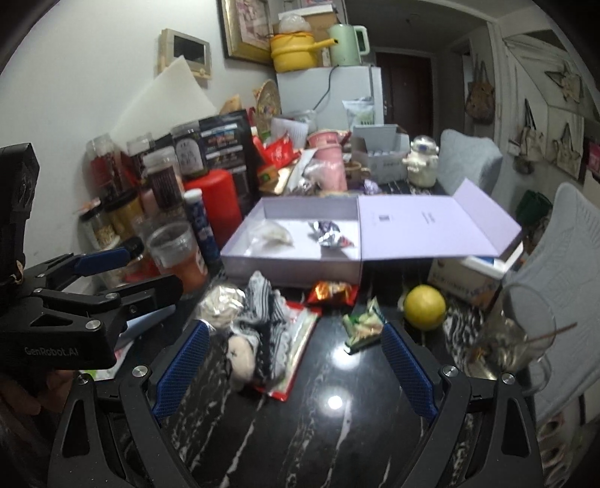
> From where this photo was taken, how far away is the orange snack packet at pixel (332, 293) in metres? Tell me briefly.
Close to 0.307 meters.
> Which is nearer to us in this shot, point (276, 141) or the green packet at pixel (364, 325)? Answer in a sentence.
I'd say the green packet at pixel (364, 325).
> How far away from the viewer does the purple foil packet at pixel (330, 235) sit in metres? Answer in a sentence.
I'd estimate 0.386 meters.
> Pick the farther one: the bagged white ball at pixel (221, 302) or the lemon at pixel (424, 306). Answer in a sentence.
The bagged white ball, it's more distant.
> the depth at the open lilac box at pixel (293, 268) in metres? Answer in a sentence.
It's 0.344 meters away.
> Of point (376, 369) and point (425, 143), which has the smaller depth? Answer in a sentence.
It looks like point (376, 369) is nearer.
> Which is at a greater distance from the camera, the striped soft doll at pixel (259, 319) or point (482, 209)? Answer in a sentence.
The more distant is point (482, 209).
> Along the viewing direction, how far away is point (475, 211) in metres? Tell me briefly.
Roughly 0.328 meters from the viewpoint.
